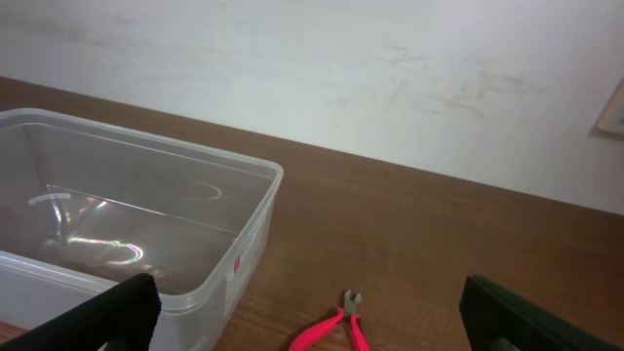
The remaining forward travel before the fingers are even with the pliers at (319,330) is 0.12 metres.
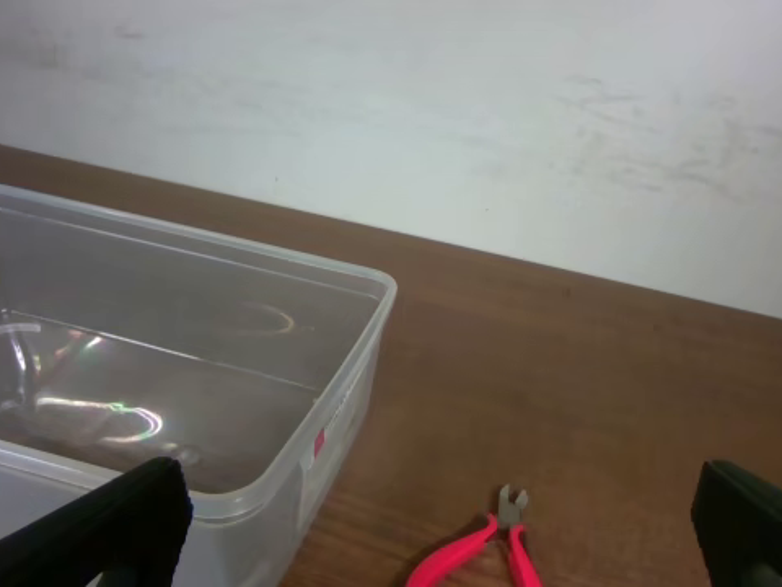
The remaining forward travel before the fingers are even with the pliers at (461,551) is 0.12 metres.
